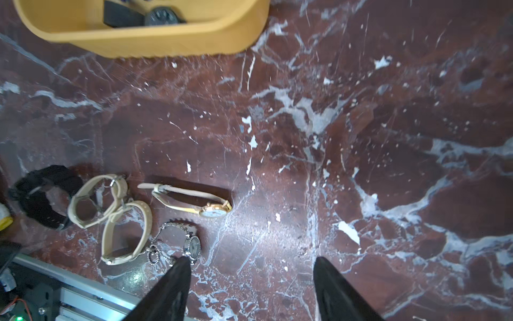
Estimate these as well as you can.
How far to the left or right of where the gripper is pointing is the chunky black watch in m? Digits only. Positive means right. -0.286
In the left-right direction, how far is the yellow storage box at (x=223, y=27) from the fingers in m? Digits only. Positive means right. -0.022
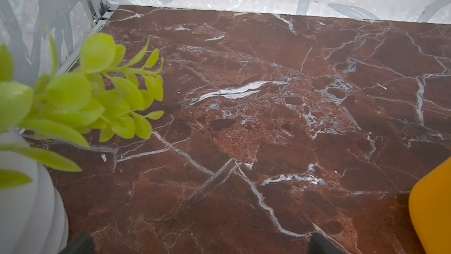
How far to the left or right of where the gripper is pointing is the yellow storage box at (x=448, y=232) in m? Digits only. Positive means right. 0.151
